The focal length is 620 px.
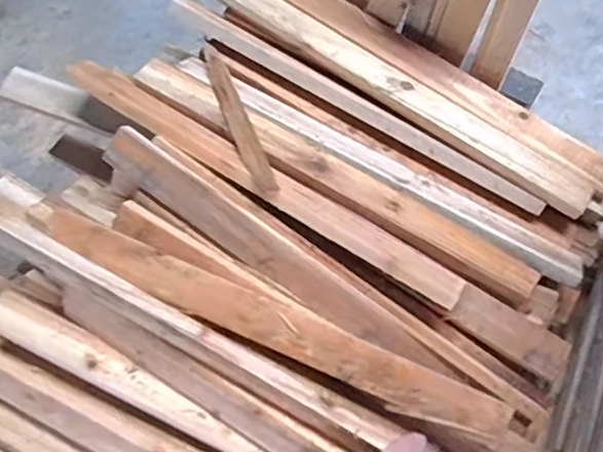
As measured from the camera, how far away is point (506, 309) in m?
0.641

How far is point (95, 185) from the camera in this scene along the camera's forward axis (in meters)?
0.791

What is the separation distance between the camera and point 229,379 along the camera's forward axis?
0.615 metres

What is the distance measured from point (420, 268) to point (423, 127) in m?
0.177

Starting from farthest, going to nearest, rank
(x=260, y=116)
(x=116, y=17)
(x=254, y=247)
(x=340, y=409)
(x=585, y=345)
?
(x=116, y=17)
(x=585, y=345)
(x=260, y=116)
(x=254, y=247)
(x=340, y=409)

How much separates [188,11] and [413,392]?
1.665 feet

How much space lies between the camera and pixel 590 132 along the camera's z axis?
2326mm

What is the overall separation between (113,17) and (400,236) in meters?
2.187

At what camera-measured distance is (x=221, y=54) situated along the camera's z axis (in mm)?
753

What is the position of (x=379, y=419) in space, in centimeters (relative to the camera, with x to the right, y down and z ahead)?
(7.7, 19.0, 61.4)

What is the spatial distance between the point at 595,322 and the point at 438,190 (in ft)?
0.976

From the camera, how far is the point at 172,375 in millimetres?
649

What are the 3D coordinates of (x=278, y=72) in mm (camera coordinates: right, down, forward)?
(-27, -183, 744)

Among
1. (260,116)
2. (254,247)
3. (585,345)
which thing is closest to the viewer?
(254,247)

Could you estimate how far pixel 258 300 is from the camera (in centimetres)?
61.8

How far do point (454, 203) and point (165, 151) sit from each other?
1.046 ft

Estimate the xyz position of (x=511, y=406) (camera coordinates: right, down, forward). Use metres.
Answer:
(0.204, 0.176, 0.607)

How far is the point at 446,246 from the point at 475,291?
5.5 cm

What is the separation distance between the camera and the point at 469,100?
71.6 centimetres

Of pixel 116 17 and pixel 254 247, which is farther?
pixel 116 17

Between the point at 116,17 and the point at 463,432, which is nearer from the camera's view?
the point at 463,432

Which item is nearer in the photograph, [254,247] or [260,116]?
[254,247]

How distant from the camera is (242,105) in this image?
710mm
